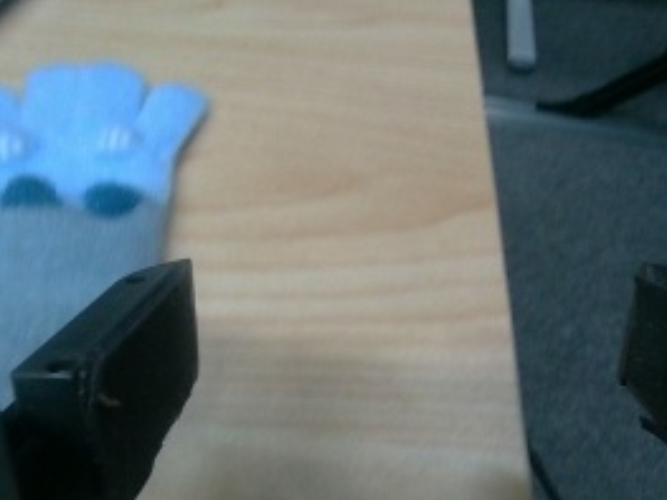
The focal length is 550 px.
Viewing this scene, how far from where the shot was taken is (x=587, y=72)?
147.3 cm

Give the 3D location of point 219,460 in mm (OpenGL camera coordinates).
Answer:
(-24, -44, -114)

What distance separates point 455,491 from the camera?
11.2cm

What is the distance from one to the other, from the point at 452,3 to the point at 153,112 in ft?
0.496

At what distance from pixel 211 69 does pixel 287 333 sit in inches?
4.57

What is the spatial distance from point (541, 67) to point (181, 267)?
157.0 cm

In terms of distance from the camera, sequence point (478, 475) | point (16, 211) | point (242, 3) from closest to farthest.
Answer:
point (478, 475), point (16, 211), point (242, 3)

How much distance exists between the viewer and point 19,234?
0.433 ft

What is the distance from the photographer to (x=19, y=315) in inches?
4.62

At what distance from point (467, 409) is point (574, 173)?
1.227 metres

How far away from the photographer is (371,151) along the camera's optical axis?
180mm

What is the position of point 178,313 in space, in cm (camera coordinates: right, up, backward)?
(-2.5, -1.0, -8.9)

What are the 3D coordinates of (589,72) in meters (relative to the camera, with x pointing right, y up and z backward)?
(0.693, 0.479, -1.474)

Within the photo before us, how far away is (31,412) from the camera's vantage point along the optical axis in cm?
6.2

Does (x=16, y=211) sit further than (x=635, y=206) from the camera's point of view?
No

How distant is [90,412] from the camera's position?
63mm

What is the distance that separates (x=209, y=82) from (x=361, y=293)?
104 mm

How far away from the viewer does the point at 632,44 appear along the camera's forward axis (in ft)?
5.225

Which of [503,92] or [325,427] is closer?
[325,427]

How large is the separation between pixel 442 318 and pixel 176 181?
8.7cm

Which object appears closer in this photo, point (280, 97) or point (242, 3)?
point (280, 97)

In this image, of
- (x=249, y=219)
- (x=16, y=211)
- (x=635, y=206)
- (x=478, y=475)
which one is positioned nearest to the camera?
(x=478, y=475)

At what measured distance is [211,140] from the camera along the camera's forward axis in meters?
0.179
